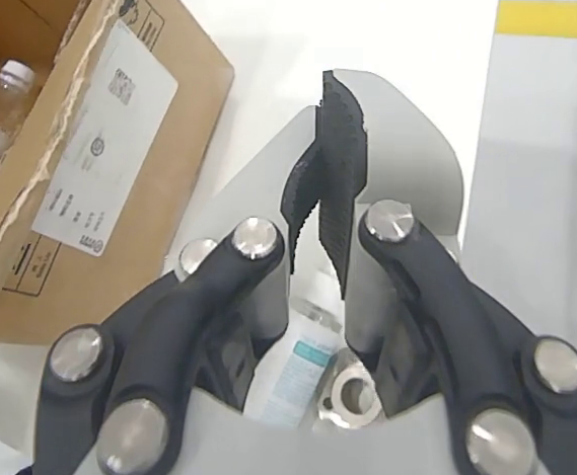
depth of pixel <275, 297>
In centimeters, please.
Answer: around 9 cm
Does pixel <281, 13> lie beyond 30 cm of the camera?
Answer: yes
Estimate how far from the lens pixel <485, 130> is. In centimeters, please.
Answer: around 94 cm
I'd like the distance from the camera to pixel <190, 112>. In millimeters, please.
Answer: around 371 mm
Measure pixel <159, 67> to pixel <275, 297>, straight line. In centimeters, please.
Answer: around 28 cm
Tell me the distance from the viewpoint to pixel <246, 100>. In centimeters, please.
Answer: around 41 cm
